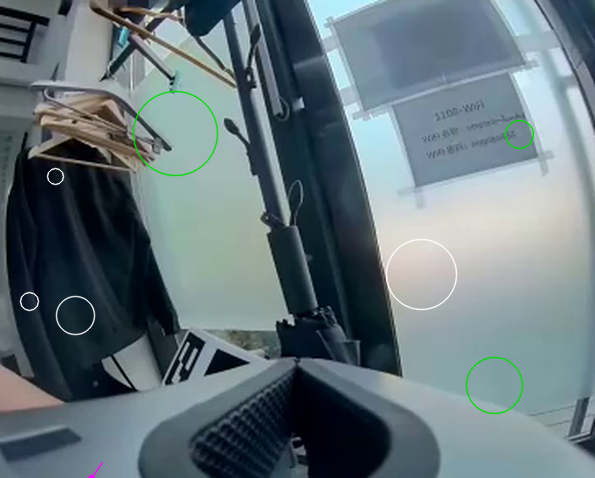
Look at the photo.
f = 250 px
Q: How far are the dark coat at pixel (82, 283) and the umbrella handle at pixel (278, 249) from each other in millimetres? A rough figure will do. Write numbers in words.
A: six hundred fifty-four millimetres
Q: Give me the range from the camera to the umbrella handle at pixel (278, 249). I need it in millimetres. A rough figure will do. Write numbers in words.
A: two hundred forty-one millimetres
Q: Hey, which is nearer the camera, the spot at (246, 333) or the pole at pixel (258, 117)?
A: the pole at pixel (258, 117)
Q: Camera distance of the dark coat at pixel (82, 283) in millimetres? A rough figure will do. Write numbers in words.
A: five hundred forty-nine millimetres
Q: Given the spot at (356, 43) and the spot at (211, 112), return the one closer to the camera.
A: the spot at (356, 43)
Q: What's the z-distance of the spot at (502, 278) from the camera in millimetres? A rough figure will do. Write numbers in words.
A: four hundred sixty millimetres
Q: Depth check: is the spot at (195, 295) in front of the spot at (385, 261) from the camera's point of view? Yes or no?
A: no
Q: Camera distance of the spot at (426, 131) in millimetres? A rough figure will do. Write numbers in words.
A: four hundred ninety-seven millimetres
